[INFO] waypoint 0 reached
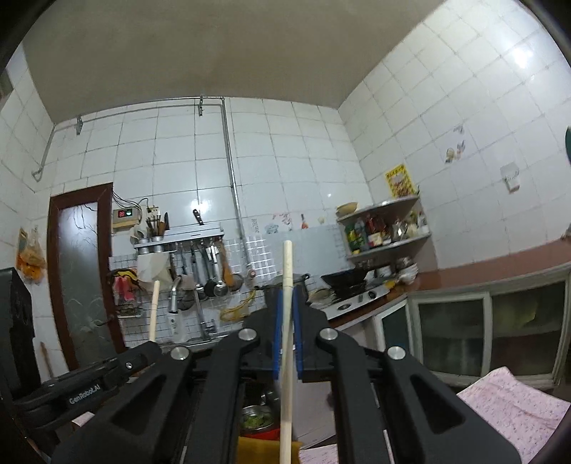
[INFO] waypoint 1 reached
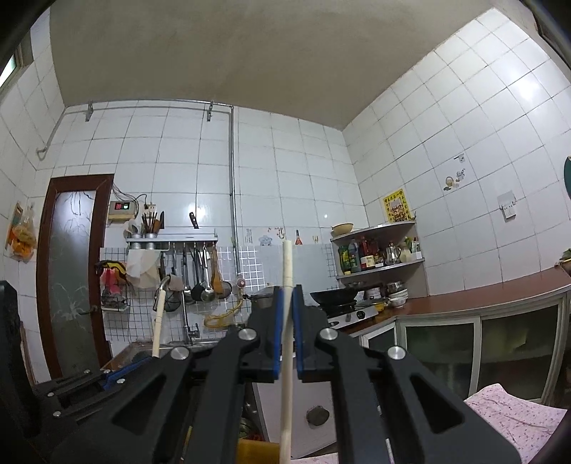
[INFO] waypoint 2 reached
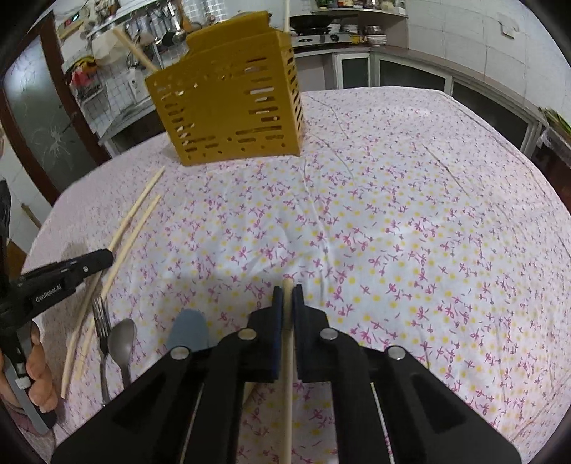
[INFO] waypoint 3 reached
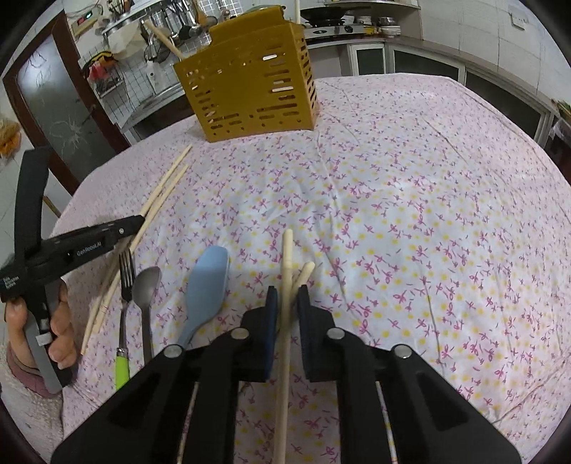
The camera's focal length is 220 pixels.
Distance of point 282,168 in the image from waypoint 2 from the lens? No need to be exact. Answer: It's roughly 0.2 metres from the lens.
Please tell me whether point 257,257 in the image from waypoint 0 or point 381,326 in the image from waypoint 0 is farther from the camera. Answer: Point 257,257 in the image from waypoint 0, it's more distant.
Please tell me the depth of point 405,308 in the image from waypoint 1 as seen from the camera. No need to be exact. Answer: Close to 1.3 metres.
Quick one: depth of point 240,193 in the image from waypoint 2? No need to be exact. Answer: Maybe 0.2 metres.
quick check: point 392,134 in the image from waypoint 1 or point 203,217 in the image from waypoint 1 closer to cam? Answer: Point 203,217 in the image from waypoint 1, I think.
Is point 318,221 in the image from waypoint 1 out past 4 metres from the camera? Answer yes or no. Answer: no
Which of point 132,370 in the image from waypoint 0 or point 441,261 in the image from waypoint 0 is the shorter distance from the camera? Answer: Point 132,370 in the image from waypoint 0 is nearer.
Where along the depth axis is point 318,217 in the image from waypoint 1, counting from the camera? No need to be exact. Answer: Its depth is about 1.8 metres.
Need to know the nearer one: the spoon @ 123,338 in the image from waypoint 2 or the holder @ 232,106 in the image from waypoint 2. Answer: The spoon is in front.
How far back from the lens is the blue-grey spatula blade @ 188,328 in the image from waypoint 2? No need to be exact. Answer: Estimated at 0.1 metres.
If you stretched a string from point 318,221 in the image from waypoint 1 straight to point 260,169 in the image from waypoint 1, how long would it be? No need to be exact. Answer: Estimated: 0.6 metres.
